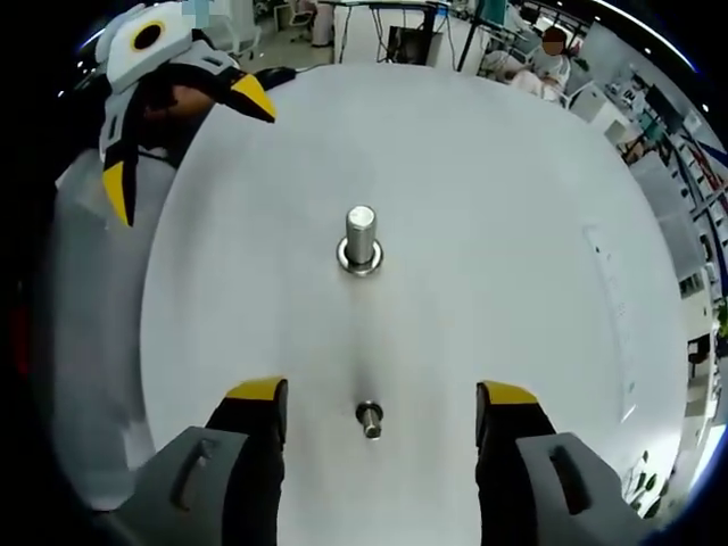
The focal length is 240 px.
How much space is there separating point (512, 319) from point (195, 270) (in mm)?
303

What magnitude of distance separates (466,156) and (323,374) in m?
0.288

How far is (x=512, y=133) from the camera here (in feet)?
0.973

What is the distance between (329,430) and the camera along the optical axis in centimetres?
15.4

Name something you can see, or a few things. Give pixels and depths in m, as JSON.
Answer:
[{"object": "large bolt", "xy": [360, 236], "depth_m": 0.145}, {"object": "small upright bolt", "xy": [370, 418], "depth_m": 0.136}]

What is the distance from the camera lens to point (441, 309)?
19.1cm

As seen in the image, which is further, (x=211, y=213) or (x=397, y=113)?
(x=397, y=113)

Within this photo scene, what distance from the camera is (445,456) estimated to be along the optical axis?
5.84 inches

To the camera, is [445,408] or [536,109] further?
[536,109]

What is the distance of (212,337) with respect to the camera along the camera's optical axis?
0.171m

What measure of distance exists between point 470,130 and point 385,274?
0.865ft

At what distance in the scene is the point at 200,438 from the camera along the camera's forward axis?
0.042 meters

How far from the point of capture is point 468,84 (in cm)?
35.5

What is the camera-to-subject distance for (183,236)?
20.2 centimetres

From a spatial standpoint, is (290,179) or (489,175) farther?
(489,175)

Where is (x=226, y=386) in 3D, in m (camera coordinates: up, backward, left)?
(-0.089, -0.158, 0.120)

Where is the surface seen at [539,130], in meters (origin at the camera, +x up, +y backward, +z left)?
(0.290, -0.322, -0.327)

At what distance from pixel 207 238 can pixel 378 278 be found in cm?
17.7
